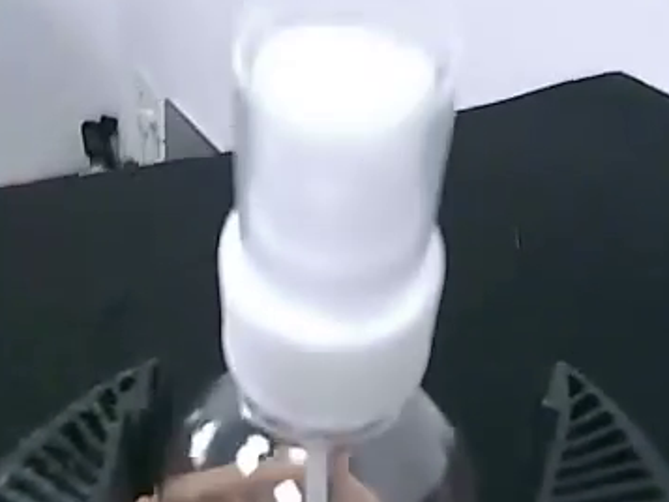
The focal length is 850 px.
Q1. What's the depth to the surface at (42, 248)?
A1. 0.281 m

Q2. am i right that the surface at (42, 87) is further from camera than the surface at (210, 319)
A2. yes

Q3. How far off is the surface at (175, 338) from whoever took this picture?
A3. 0.250 m

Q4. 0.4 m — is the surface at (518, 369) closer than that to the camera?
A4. yes

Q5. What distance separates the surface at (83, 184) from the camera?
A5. 0.312 m

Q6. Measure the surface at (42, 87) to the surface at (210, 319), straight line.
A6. 1.601 m

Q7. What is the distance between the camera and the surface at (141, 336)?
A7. 0.250 m

